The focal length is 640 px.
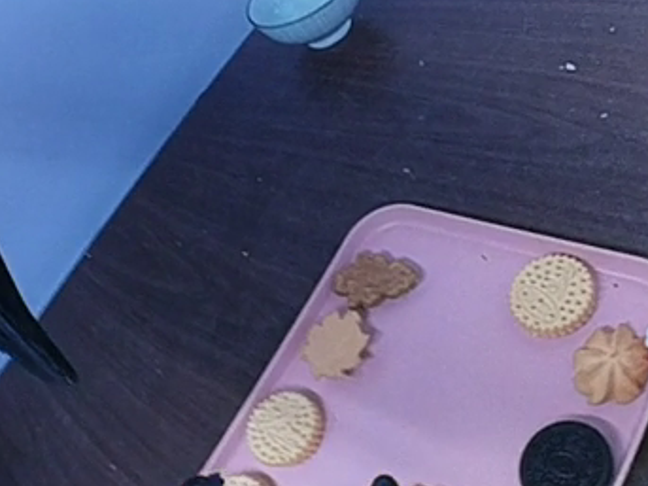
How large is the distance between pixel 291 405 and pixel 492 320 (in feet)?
0.415

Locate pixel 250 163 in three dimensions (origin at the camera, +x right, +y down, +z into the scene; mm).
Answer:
(-62, -67, 539)

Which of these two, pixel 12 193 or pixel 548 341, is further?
pixel 12 193

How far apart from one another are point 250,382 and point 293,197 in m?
0.150

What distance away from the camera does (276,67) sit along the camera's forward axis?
1.973ft

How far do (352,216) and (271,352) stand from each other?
11.1cm

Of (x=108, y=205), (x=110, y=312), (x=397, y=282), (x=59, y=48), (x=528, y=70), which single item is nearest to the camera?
(x=397, y=282)

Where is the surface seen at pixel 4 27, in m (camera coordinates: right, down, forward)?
(-0.297, -0.195, 0.521)

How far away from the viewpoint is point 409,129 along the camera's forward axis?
473 millimetres

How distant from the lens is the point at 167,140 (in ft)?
2.037

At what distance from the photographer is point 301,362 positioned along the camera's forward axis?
401mm

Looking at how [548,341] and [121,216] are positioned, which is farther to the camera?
[121,216]

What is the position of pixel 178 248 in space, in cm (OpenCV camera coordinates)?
(-12.0, 0.6, 52.3)

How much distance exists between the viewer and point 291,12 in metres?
0.579

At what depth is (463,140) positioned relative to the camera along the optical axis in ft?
1.452

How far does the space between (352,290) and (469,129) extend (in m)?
0.146

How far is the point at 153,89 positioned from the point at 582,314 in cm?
50.5

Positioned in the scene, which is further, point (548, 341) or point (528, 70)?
point (528, 70)

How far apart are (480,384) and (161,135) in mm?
471

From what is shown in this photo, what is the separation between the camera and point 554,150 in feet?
1.313

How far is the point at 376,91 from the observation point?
51.4cm

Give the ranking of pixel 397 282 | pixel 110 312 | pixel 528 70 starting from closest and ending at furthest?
pixel 397 282
pixel 528 70
pixel 110 312

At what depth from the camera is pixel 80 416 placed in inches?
18.45
